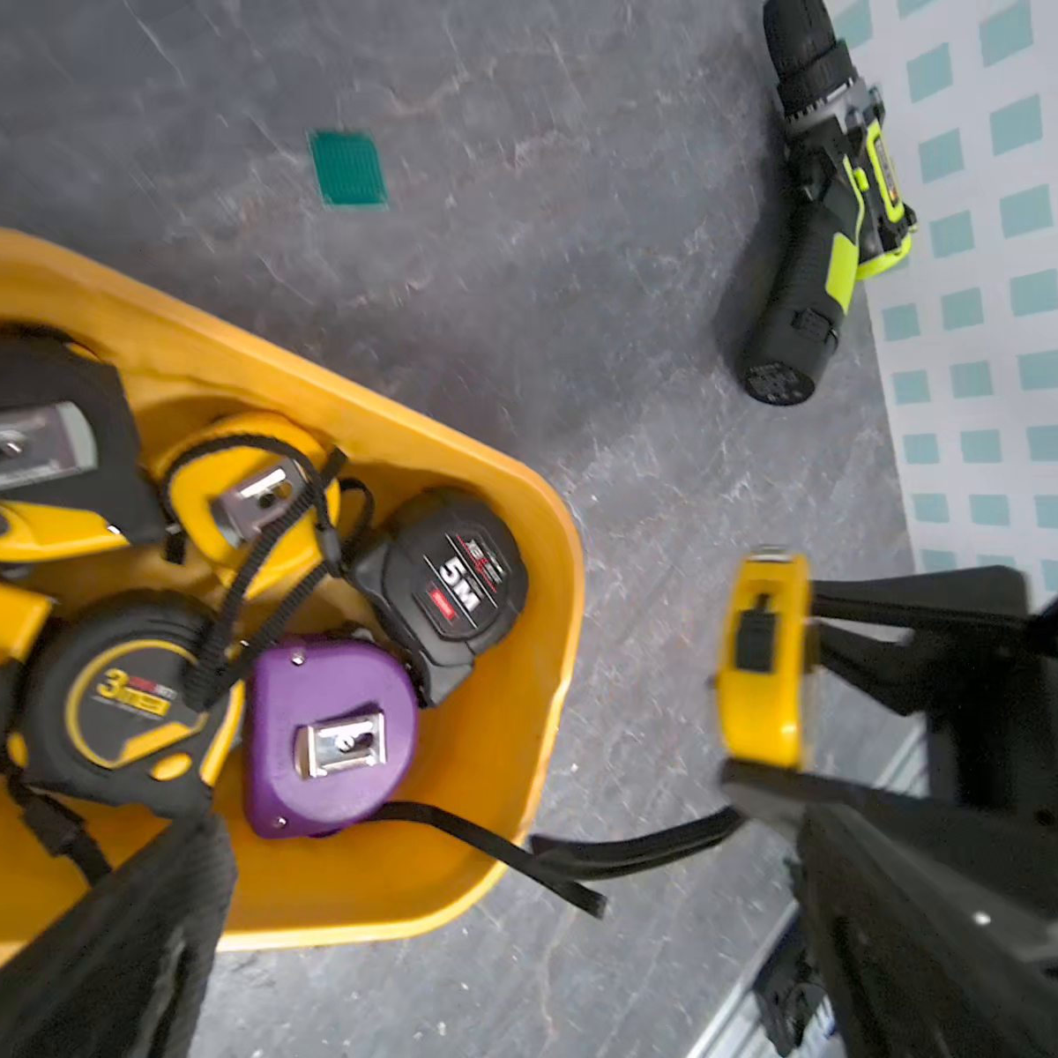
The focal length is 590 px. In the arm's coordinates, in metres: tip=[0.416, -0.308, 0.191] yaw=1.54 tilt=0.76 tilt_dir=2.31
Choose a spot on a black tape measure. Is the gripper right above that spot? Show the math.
Black tape measure: pixel (440, 570)
Going straight down, the gripper lands at: (275, 676)
Gap right in the picture: about 0.061 m
Gap up in the picture: about 0.035 m
Picture right, in the arm's axes = (cos(yaw), sin(yaw)) = (cos(1.54), sin(1.54)) = (0.031, 1.000)
Picture up, in the arm's axes = (-sin(yaw), cos(yaw)) = (-1.000, 0.031)
Move = gap right * picture right + gap up * picture up = 0.061 * (0.031, 1.000) + 0.035 * (-1.000, 0.031) = (-0.033, 0.062) m
Goal = tip + move = (0.416, -0.308) + (-0.033, 0.062) = (0.383, -0.246) m
Distance to move = sqrt((-0.033)^2 + 0.062^2) = 0.070 m
Lined up (within 0.02 m)? 0.070 >= 0.02, so no
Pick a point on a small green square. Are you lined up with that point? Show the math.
Small green square: pixel (346, 156)
Going straight down, the gripper lands at: (275, 676)
Gap right in the picture: about 0.033 m
Gap up in the picture: about 0.202 m
Picture right, in the arm's axes = (cos(yaw), sin(yaw)) = (cos(1.54), sin(1.54)) = (0.031, 1.000)
Picture up, in the arm's axes = (-sin(yaw), cos(yaw)) = (-1.000, 0.031)
Move = gap right * picture right + gap up * picture up = 0.033 * (0.031, 1.000) + 0.202 * (-1.000, 0.031) = (-0.201, 0.039) m
Goal = tip + move = (0.416, -0.308) + (-0.201, 0.039) = (0.215, -0.269) m
Distance to move = sqrt((-0.201)^2 + 0.039^2) = 0.205 m
Lined up (within 0.02 m)? 0.205 >= 0.02, so no
